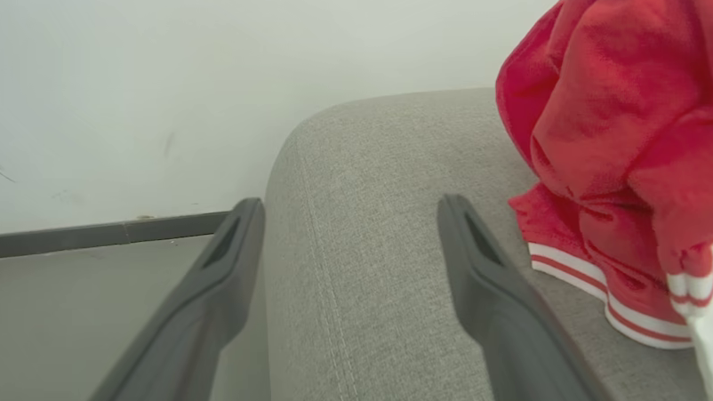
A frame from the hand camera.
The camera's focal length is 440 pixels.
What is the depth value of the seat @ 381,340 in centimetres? 22.5
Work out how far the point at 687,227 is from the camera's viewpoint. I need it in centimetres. 14.0
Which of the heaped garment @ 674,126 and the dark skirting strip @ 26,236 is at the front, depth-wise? heaped garment
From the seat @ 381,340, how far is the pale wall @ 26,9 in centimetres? 63.4
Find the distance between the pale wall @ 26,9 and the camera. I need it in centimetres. 53.8
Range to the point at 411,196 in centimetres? 29.9
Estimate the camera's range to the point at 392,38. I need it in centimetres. 67.9
